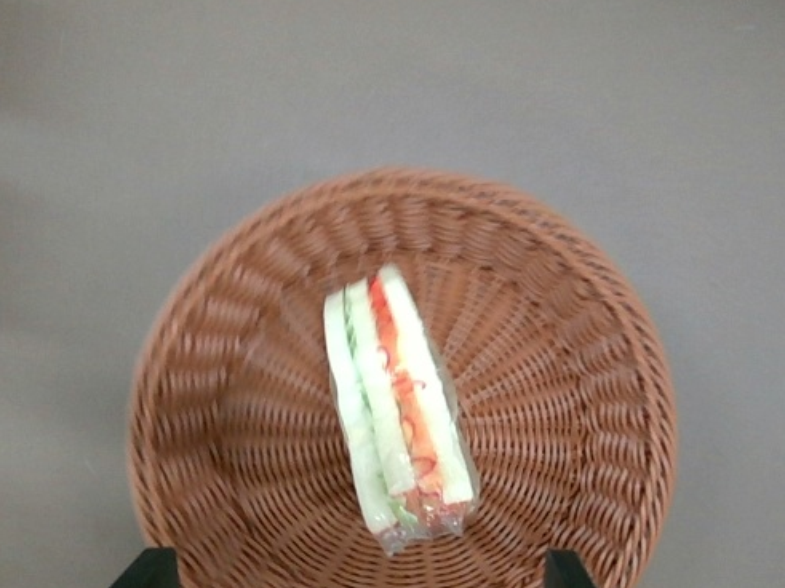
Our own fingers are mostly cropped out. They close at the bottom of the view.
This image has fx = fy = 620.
Compute the depth of the basket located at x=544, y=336 in camera coordinates. Reply in plain English.
Roughly 14.7 in.

What lateral and vertical jog brings the TCP onto the line toward the basket? Reply in plain English.
Needs 3.7 in right and 1.3 in up to point at the basket.

